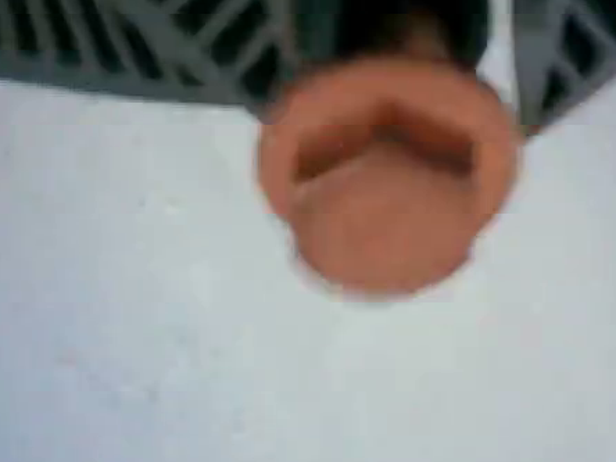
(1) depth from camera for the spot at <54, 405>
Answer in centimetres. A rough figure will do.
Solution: 21 centimetres
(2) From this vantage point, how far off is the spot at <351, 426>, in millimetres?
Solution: 235 millimetres
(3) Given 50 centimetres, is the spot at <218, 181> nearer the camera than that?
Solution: yes
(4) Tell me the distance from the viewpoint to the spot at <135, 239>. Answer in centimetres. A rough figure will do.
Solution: 23 centimetres
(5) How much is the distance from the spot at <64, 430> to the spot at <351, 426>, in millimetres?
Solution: 102 millimetres
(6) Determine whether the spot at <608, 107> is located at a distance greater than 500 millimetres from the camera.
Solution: no
